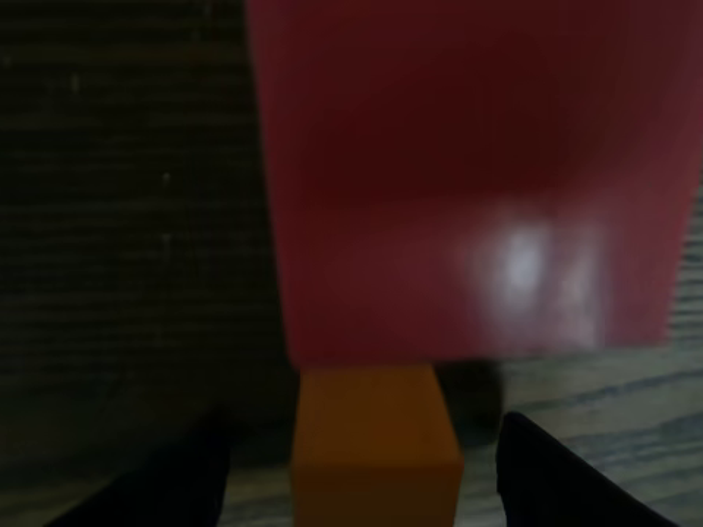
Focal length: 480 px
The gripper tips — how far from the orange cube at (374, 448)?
1.1 in
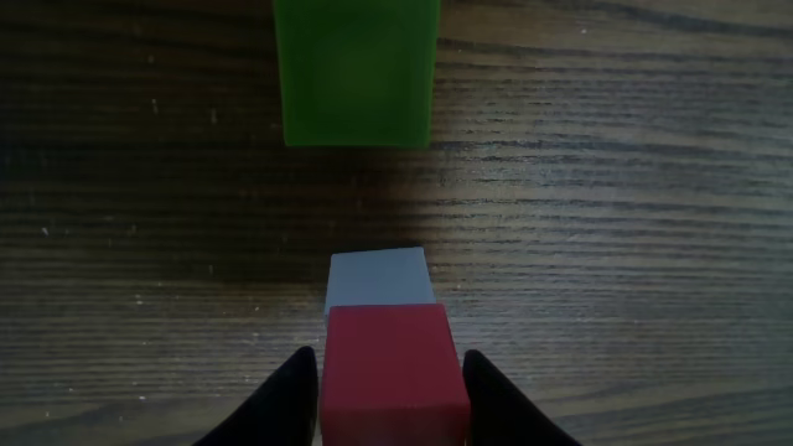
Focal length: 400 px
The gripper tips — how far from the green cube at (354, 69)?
2.7 in
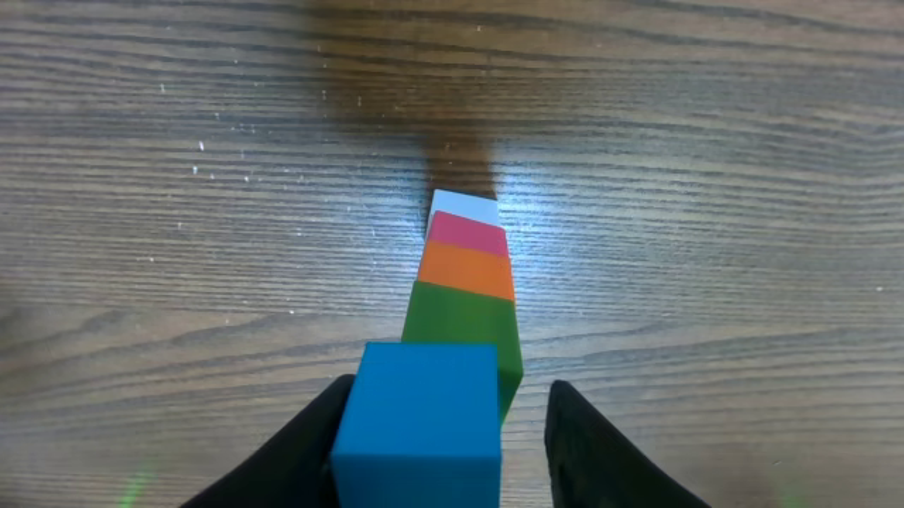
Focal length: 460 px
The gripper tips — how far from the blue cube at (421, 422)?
1.0 in
